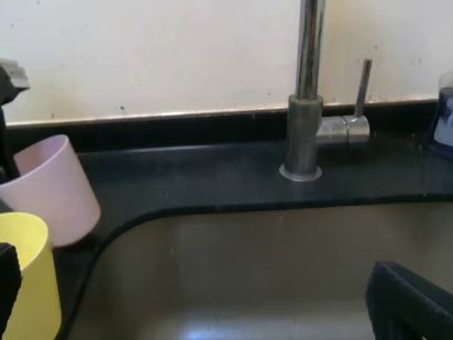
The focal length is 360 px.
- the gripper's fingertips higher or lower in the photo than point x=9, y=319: higher
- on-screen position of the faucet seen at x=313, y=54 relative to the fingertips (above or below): above
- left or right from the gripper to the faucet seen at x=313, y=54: right
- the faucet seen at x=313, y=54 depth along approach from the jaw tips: 296 mm
